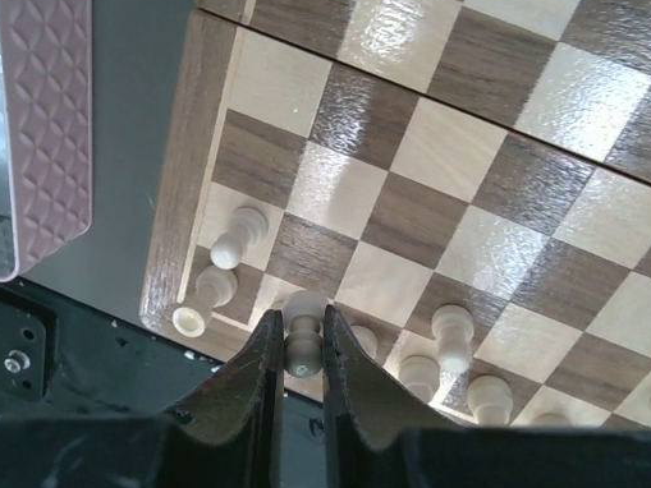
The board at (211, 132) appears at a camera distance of 0.183 m.
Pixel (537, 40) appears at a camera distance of 0.150 m.
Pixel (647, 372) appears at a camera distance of 0.192 m.
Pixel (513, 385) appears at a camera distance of 0.207 m.
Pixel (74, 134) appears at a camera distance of 0.209 m.
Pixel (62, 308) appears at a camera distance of 0.273 m.
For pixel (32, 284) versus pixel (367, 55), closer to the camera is pixel (367, 55).
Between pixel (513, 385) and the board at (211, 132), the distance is 0.157 m.
